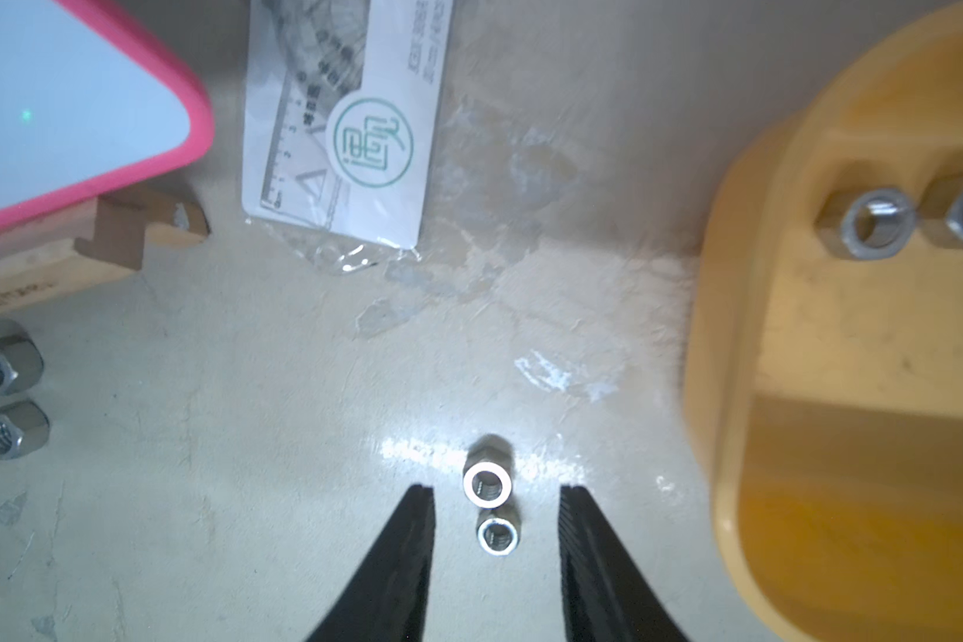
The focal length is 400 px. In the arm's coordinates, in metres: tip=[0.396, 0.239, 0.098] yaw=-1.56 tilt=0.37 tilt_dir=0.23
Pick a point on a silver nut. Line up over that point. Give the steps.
Silver nut: at (961, 216)
Spot straight below the gripper: (514, 388)
Offset right in the image ≈ 0.156 m
Offset up in the image ≈ 0.071 m
Image right, in the arm's axes = (cos(yaw), sin(yaw)) = (cos(-1.56), sin(-1.56)) = (0.011, -1.000)
Image up, in the arm's axes = (-sin(yaw), cos(yaw)) = (1.000, 0.011)
Move = offset right × image right + offset up × image up = 0.156 × (0.011, -1.000) + 0.071 × (1.000, 0.011) = (0.073, -0.155) m
New position = tip + move = (0.396, 0.239) + (0.073, -0.155) = (0.469, 0.084) m
Length of the move = √(0.073² + (-0.155)²) = 0.171 m
Lined up already (within 0.02 m)? 0.171 ≥ 0.02, so no
